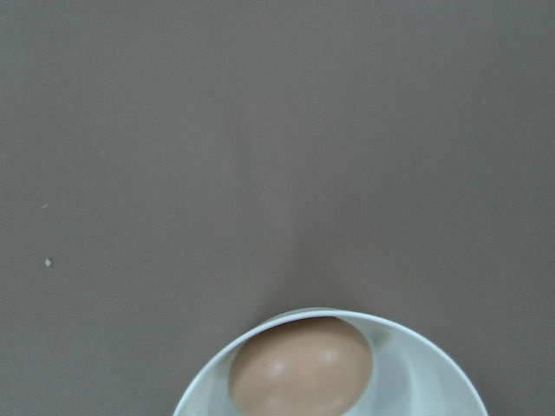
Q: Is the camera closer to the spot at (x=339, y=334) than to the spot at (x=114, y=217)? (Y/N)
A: Y.
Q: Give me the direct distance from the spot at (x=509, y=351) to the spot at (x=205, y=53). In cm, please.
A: 20.0 centimetres.
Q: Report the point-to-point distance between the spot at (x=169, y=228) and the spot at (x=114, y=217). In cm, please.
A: 2.6 centimetres.
